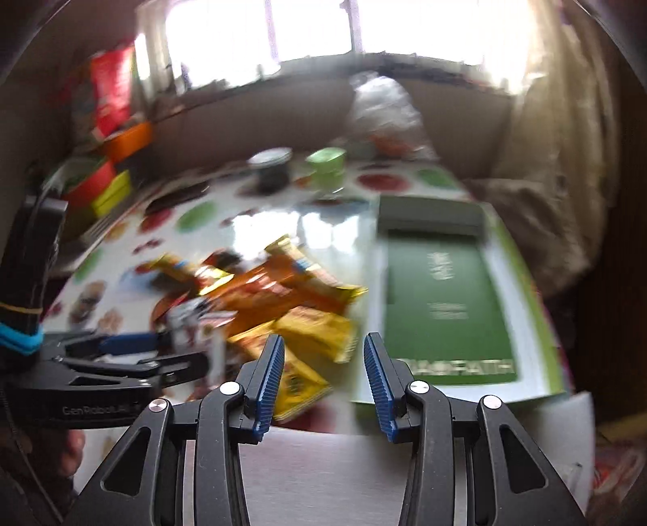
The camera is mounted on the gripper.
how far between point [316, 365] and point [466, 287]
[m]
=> ~0.157 meters
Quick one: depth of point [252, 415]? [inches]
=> About 2.7 inches.
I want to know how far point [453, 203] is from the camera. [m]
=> Roughly 0.270 meters from the viewpoint.
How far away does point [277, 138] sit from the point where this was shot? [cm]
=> 60.0 centimeters, roughly.
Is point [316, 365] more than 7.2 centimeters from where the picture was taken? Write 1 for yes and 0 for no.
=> 1
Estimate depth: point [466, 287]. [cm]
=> Looks like 21.2 centimeters.
